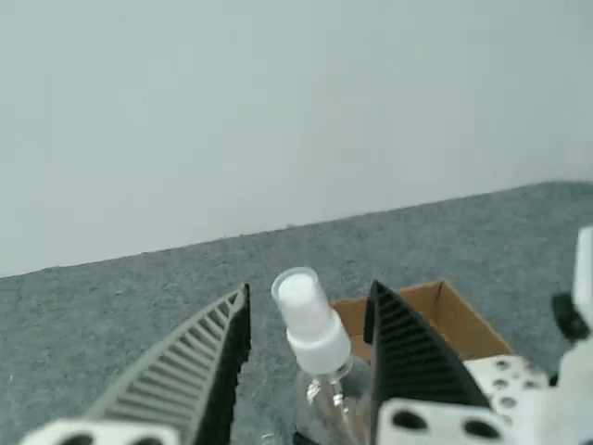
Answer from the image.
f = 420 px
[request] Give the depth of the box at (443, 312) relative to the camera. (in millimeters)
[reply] Approximately 450 mm.
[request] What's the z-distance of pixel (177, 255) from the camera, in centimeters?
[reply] Somewhere near 57.5 cm.
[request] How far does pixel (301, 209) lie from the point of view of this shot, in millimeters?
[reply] Its depth is about 642 mm.
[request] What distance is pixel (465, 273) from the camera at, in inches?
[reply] It's 21.4 in away.
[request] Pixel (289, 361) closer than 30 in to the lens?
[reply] Yep
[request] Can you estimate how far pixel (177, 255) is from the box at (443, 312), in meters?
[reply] Close to 0.349 m.
